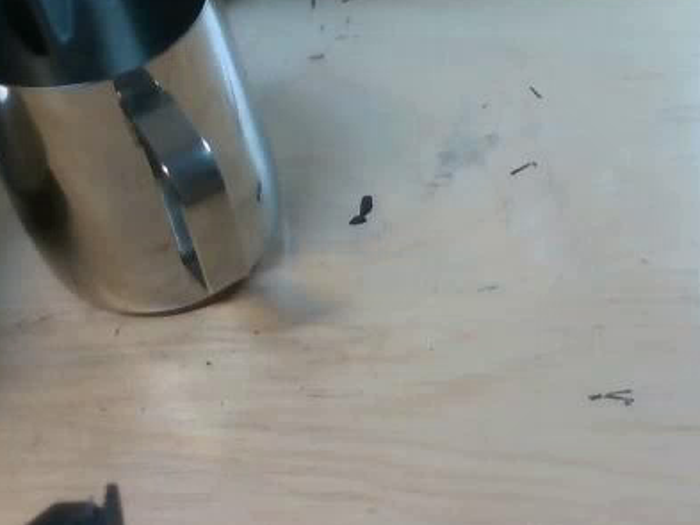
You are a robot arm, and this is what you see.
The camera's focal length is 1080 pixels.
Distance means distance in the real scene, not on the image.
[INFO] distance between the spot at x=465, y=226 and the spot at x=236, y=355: 8.6 cm
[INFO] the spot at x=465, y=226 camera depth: 35.5 cm
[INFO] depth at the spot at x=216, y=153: 31.1 cm
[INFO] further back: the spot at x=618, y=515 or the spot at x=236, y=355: the spot at x=236, y=355
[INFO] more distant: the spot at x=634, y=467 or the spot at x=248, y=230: the spot at x=248, y=230
